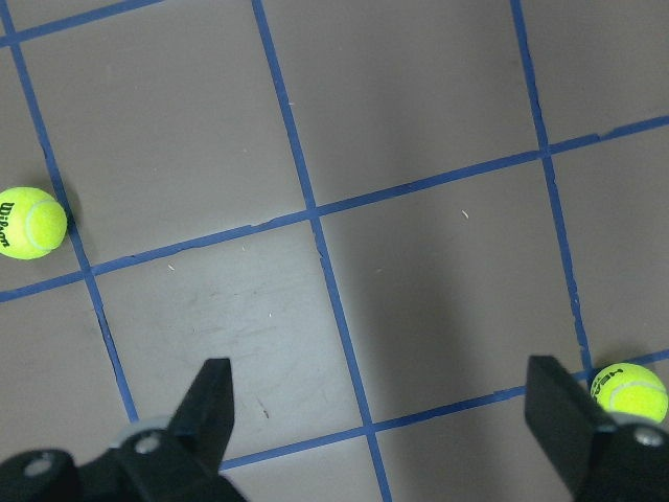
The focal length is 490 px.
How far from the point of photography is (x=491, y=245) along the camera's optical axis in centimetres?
49.9

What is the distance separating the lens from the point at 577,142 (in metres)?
0.487

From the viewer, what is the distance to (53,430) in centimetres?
51.9

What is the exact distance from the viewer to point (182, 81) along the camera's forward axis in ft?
1.569

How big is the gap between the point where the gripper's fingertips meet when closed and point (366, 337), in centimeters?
35.5

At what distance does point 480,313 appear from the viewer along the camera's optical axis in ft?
1.664

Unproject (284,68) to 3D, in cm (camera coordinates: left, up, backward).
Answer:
(5.7, 17.6, -47.7)

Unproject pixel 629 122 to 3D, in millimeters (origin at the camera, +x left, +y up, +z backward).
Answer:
(-286, 126, -485)

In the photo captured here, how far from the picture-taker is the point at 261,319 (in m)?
0.506

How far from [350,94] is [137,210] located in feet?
0.797

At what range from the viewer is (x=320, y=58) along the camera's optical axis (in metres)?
0.476

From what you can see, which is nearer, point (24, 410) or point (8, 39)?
point (8, 39)

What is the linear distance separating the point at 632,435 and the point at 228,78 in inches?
18.24

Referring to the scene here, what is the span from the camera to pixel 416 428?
0.522m

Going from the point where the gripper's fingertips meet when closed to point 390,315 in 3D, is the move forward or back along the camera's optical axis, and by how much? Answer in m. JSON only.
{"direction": "forward", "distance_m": 0.348}

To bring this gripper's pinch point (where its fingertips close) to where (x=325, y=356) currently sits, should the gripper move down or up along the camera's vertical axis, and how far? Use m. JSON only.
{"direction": "down", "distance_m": 0.073}

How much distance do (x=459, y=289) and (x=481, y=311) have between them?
0.033 m

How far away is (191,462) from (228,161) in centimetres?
42.4

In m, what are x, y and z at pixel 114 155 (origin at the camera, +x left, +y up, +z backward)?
(0.227, 0.093, -0.486)

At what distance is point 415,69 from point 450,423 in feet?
1.202

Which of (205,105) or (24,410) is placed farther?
(24,410)

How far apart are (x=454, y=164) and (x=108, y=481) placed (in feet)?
1.457

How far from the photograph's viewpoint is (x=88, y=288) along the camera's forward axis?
50.1 centimetres

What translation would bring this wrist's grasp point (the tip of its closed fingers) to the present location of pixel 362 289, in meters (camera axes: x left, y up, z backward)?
(-0.008, -0.003, -0.345)

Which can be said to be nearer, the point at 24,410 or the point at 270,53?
the point at 270,53
